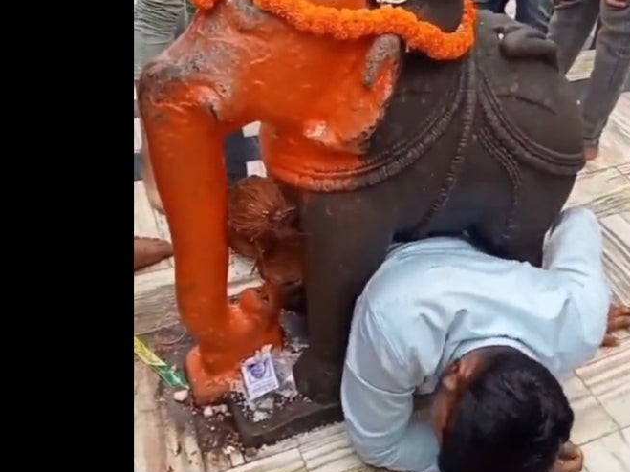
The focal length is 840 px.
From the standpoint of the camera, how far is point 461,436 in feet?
3.53

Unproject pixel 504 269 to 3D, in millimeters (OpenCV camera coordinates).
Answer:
(289, 52, 1266)

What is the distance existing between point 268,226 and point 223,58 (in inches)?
12.8

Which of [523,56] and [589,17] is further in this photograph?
[589,17]

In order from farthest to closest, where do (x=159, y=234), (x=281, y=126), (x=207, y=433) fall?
(x=159, y=234), (x=207, y=433), (x=281, y=126)

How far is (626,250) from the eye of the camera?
6.22ft

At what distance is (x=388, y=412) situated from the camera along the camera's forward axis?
1.28m

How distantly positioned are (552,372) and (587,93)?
3.91ft

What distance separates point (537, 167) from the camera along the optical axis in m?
1.32

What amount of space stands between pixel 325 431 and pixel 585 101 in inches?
48.5

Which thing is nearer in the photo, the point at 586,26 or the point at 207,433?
the point at 207,433

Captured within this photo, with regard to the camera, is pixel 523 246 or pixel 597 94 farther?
pixel 597 94

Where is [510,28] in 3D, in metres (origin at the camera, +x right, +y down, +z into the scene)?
(0.31, -0.33, 1.31)

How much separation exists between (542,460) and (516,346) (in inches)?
6.5

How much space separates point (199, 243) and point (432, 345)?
1.28ft

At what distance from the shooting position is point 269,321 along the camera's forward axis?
1.53m

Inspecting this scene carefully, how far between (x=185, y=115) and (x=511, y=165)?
0.51 m

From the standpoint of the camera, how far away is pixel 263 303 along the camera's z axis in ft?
5.00

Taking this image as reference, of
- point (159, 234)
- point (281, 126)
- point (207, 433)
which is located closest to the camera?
point (281, 126)

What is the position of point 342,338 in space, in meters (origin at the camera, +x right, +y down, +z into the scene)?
(0.05, 0.17, 1.39)

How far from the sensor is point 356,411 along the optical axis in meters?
1.33

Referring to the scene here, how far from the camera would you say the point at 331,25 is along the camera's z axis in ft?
3.58

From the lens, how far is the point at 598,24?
2219mm
